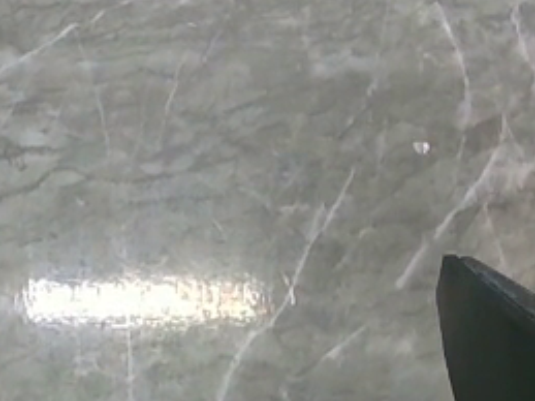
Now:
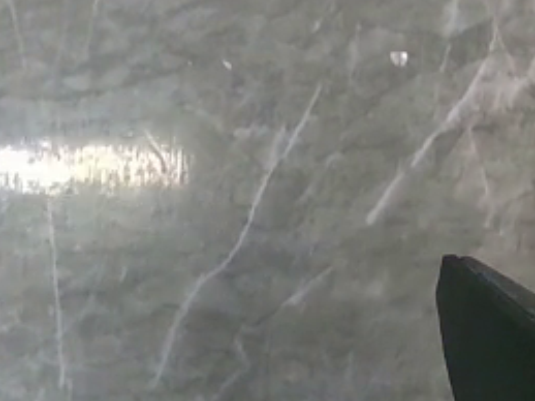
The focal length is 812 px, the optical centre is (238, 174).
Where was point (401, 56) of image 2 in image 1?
[423, 146]
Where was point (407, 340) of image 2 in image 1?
[435, 392]
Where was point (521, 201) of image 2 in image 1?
[534, 270]
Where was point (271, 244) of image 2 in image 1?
[312, 305]
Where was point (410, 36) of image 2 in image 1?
[430, 129]
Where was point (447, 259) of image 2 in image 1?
on the gripper
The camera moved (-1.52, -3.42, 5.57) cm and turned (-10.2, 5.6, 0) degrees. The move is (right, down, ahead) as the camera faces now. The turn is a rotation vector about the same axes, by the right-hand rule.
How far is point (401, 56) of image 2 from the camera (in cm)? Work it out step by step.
Same point in image 1: (423, 146)
Lens distortion: small
Corrected for the turn = (423, 146) rotated by (10.2, -5.6, 0) degrees = (344, 0)
Shift in x = 344 - 401 = -57 px
Pixels from centre = 344 - 238 = 106 px
Depth = (focal length · move right - pixels from centre · move ahead) / shift = (812 · (-1.52) - 106 · 5.57) / (-57) = (-1234.24 - 590.42) / (-57) = -1824.66 / (-57) = 32.0 cm
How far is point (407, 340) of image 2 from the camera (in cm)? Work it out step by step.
Same point in image 1: (435, 392)
Lens distortion: small
Corrected for the turn = (435, 392) rotated by (10.2, -5.6, 0) degrees = (348, 240)
Shift in y = 240 - 340 = -100 px
Pixels from centre = 240 - 174 = 66 px
Depth = (focal length · move down - pixels from centre · move ahead) / shift = (812 · (-3.42) - 66 · 5.57) / (-100) = (-2777.04 - 367.62) / (-100) = -3144.66 / (-100) = 31.4 cm
